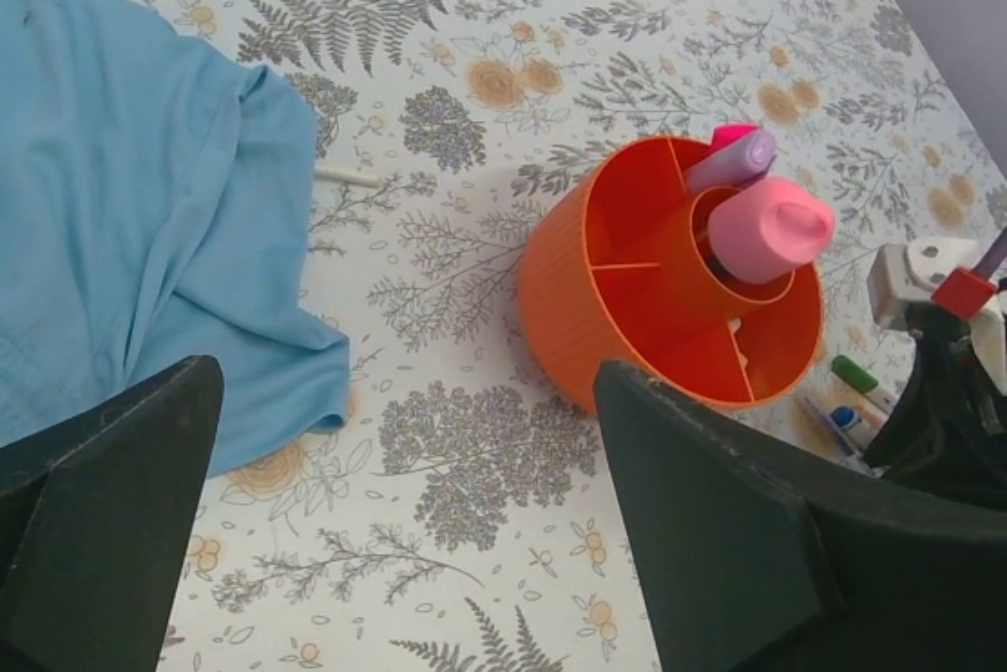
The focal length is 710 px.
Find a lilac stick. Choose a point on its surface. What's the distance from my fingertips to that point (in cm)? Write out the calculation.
Where the fingertips would meet: pixel (406, 375), depth: about 14.9 cm
Lilac stick: pixel (730, 162), depth: about 34.3 cm
Forward = object depth - fingertip depth = 34.3 - 14.9 = 19.4 cm
Right of the fingertips: about 15.6 cm
Down from the fingertips: about -8.0 cm
Straight-line distance = sqrt(forward^2 + right^2 + down^2) = sqrt(19.4^2 + 15.6^2 + (-8.0)^2) = 26.1 cm
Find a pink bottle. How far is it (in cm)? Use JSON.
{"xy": [768, 229], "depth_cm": 30.1}
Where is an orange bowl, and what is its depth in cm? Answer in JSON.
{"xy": [573, 301], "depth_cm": 34.4}
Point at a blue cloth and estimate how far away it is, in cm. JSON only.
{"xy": [29, 174], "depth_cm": 32.4}
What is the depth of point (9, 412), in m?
0.28
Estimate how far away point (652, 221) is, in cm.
38.7
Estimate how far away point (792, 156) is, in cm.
56.3
